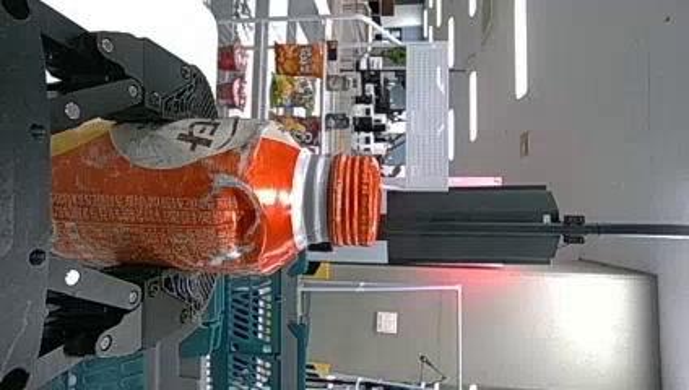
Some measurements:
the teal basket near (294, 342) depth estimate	0.57 m
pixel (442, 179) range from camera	1.62 m
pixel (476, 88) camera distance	6.01 m
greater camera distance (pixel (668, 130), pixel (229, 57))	pixel (668, 130)
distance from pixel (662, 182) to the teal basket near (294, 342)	2.48 m
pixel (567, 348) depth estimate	2.07 m
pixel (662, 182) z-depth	2.06 m
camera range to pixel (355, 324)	2.25 m
